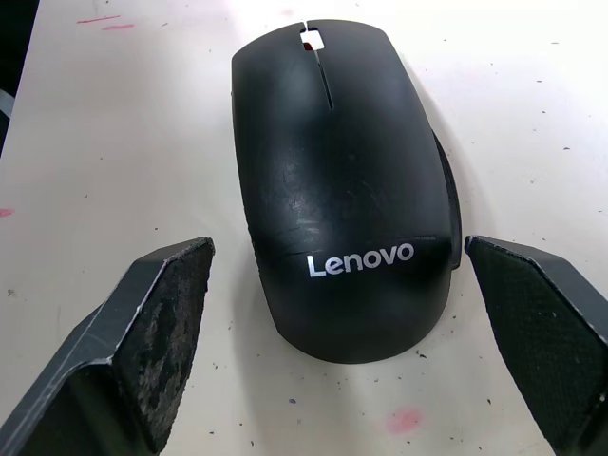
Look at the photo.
- Distance, the glossy black mouse cover at pixel [338, 180] to the spot at pixel [364, 389] (m)? Just the number.
= 0.056
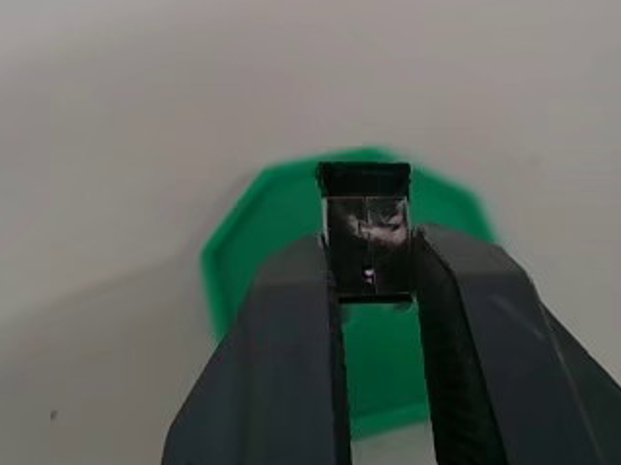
- Distance, the green disc at pixel [242, 240] to the receiver at pixel [366, 230] (m)? Just the number.
= 0.028
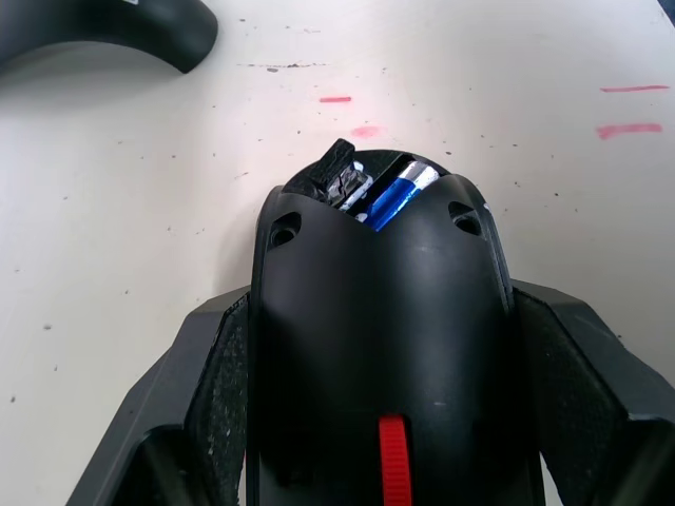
- Distance, the blue cylindrical battery at pixel [392, 199] to the spot at pixel [315, 276] (m)? Just the number.
= 0.028
